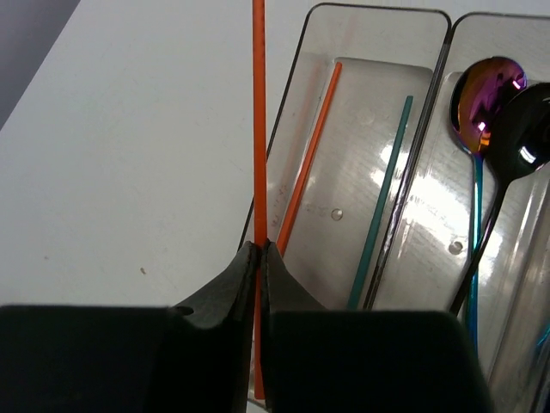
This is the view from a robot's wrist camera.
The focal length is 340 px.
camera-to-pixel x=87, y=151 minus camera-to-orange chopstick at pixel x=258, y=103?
197 millimetres.
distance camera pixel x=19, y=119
362 millimetres.
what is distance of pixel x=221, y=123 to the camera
275 millimetres.
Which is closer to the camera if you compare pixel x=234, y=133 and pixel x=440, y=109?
Pixel x=440, y=109.
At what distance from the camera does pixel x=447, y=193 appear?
214 millimetres.
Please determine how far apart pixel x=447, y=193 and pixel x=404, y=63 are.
93 millimetres.
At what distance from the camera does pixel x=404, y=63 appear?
227 millimetres.
